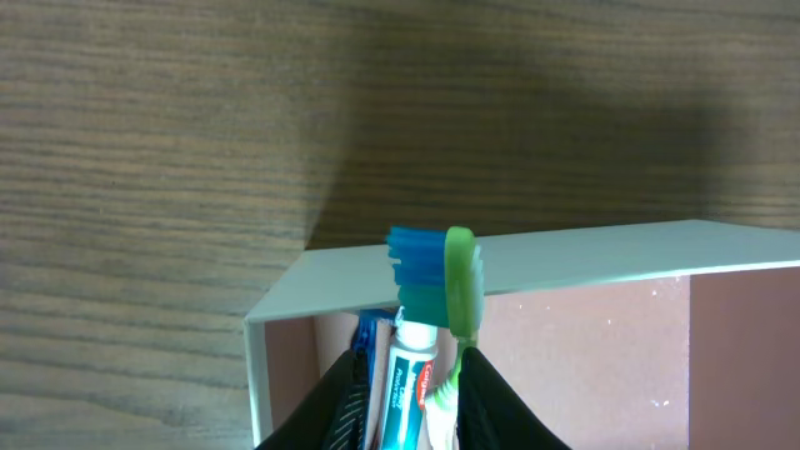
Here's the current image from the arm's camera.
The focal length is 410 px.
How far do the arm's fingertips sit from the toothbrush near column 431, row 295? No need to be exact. Approximately 0.02 meters.
